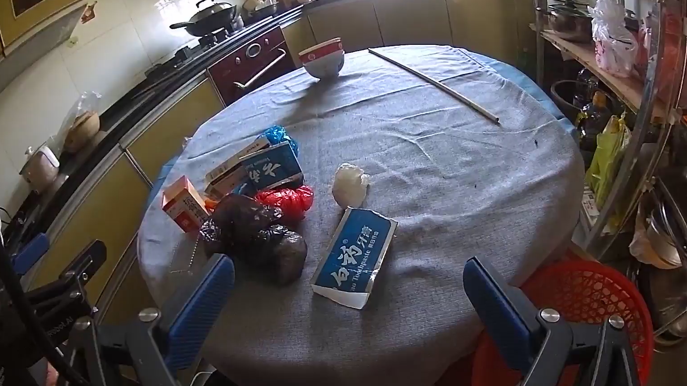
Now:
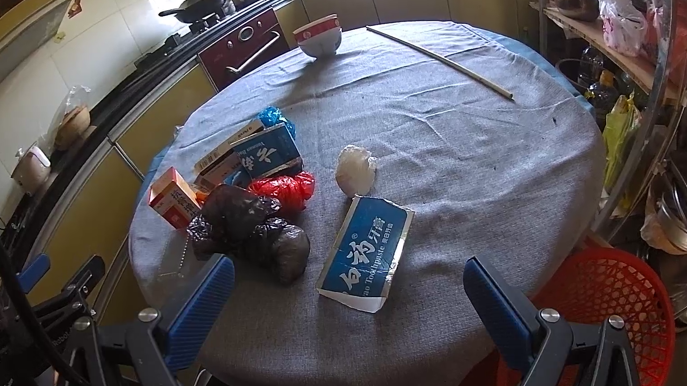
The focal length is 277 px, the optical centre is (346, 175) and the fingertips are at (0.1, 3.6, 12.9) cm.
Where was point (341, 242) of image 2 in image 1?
[333, 246]
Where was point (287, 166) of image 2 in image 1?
[289, 180]
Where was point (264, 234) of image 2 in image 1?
[268, 238]
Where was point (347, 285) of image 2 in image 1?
[337, 282]
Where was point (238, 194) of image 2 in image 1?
[246, 202]
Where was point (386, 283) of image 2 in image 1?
[369, 281]
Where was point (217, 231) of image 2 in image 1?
[225, 234]
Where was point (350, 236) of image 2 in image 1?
[342, 241]
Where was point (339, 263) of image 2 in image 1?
[330, 264]
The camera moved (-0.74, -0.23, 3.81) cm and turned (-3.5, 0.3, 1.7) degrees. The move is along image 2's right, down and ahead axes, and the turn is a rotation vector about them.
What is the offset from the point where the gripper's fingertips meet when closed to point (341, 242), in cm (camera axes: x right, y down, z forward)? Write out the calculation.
In image 1: (333, 246)
Lens distortion: small
With the camera's turn undone = (333, 246) rotated by (3.5, -0.3, -1.7) degrees = (334, 229)
Disparity in y = 229 - 242 = -13 px
Pixels from centre = 229 - 175 = 54 px
Depth = (focal length * move down - pixels from centre * move ahead) / disparity = (277 * (-0.23) - 54 * 3.81) / (-13) = (-63.71 - 205.74) / (-13) = -269.45 / (-13) = 20.7 cm
Right of the camera = (x - centre x) * depth / focal length = (341 - 346) * 20.7 / 277 = -0.4 cm
Down from the camera = (y - centre y) * depth / focal length = (242 - 175) * 20.7 / 277 = 5.0 cm
From the fingertips = (right, down, depth) - fingertips = (-0.4, 5.0, 20.7) - (0.1, 3.6, 12.9) = (-0.5, 1.4, 7.8) cm
Would closing now pinch that exact spot? no
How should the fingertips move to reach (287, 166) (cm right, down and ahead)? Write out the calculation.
In image 1: (289, 180)
Lens distortion: small
With the camera's turn undone = (289, 180) rotated by (3.5, -0.3, -1.7) degrees = (287, 165)
Disparity in y = 165 - 166 = -1 px, too small to triangulate
Depth by eye ≈ 31.7 cm
Right of the camera ≈ -6.9 cm
Down from the camera ≈ -1.1 cm
From the fingertips = (right, down, depth) - fingertips = (-6.9, -1.1, 31.7) - (0.1, 3.6, 12.9) = (-7.0, -4.7, 18.8) cm
Would closing now pinch that exact spot? no
